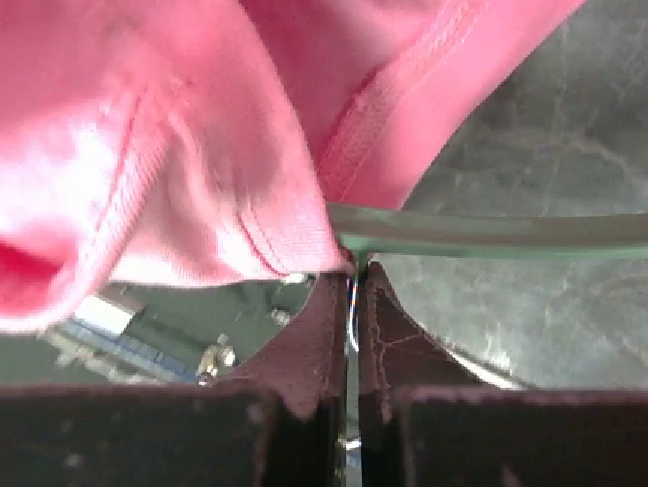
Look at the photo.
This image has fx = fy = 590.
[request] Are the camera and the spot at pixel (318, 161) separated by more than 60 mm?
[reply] yep
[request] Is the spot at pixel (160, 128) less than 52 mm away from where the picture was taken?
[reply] nope
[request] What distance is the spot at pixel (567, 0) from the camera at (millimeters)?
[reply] 113 mm
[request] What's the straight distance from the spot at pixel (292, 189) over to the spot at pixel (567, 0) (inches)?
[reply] 3 in
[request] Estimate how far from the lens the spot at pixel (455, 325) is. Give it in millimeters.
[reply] 173 mm
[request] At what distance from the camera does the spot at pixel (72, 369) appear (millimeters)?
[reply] 211 mm
